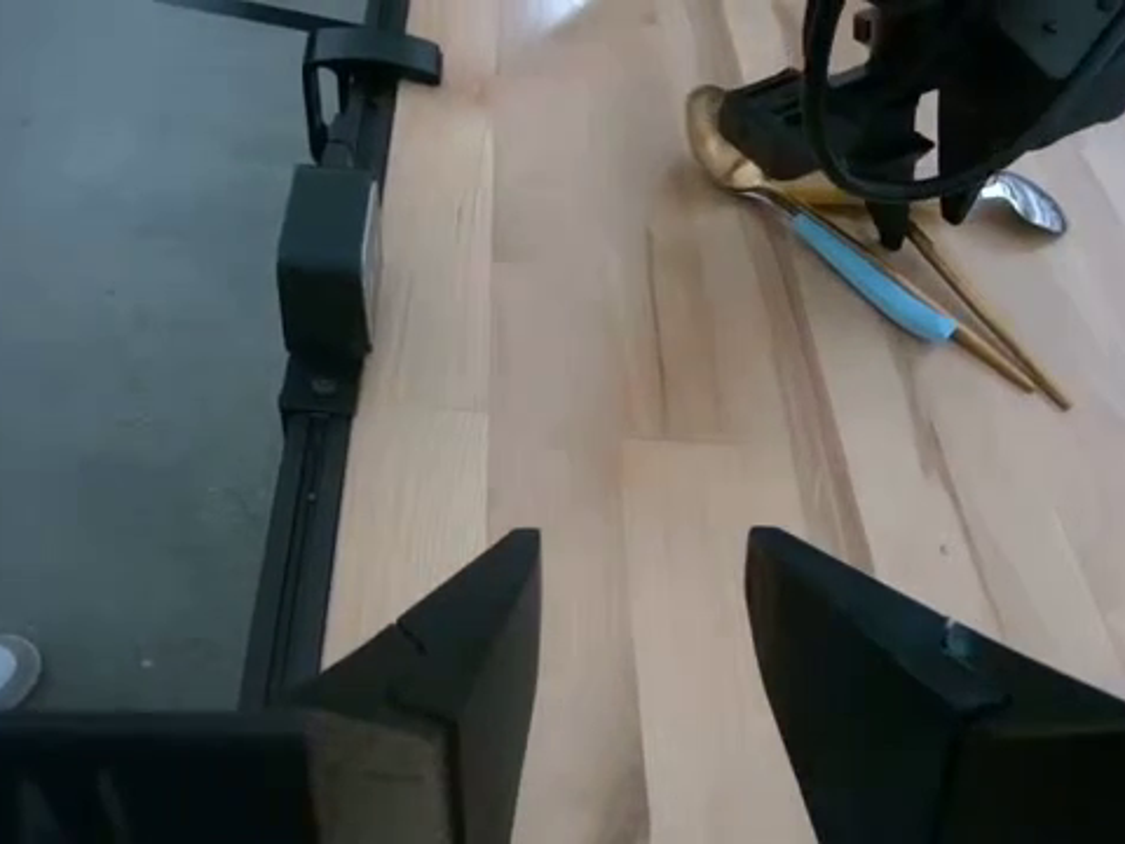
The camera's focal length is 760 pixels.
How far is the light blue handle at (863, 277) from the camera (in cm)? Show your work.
Physical size ~ 8.6 cm
Edge pixels: (793, 225), (947, 338)
Size in the image = sqrt((947 - 793)**2 + (338 - 225)**2) = 191 px
Depth = focal length * physical size / size in the image = 760 * 8.6 / 191 = 34.2 cm
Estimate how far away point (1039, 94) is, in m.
0.26
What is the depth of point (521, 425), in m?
0.26
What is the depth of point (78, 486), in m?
1.05
